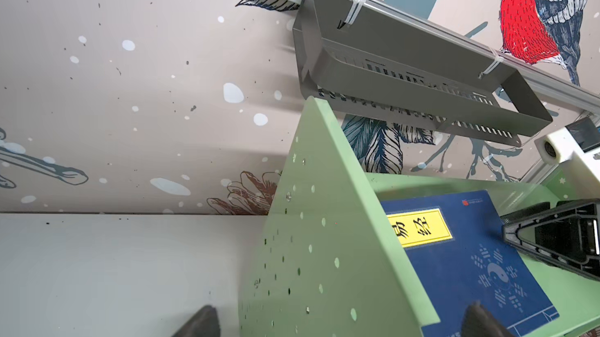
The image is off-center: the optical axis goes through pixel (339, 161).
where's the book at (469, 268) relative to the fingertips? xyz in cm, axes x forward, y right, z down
(15.9, 12.1, 4.4)
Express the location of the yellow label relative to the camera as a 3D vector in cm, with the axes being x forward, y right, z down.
(26.2, 7.8, 6.2)
